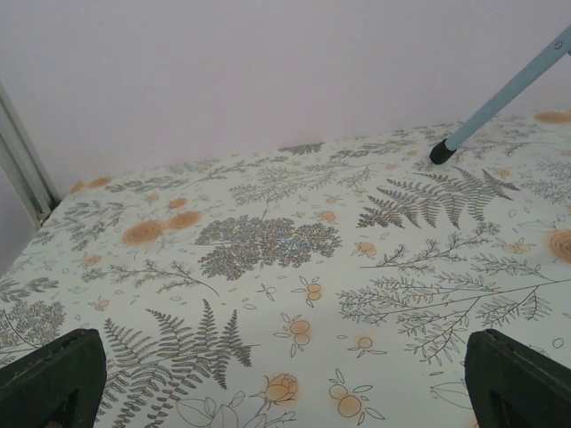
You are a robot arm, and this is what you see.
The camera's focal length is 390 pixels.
Give me the range from the camera to the point at 554,236. No need to be exact. Reply in plain English. Answer: 29 centimeters.
Compare the depth of the point at 121,269 and the point at 481,349. Which is farther? Reply in plain English. Answer: I think the point at 121,269.
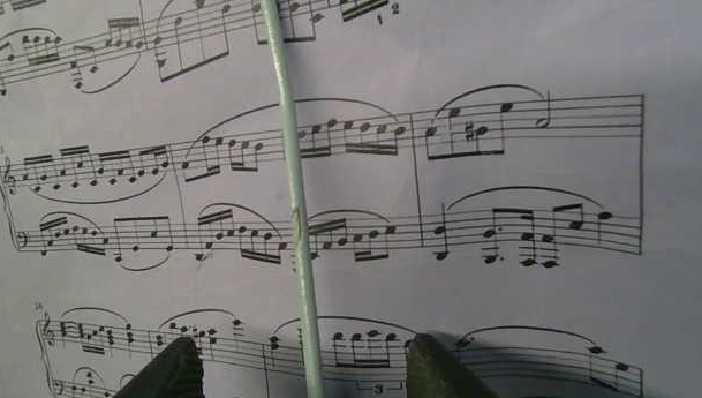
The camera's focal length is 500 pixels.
Give me the range from the camera to the point at 221,170. No need to be exact. Reply in plain English. Answer: 11 centimeters.
Compare the depth of the point at 187,369 and the point at 217,216. Which is farther? Reply in plain English. Answer: I think the point at 217,216.
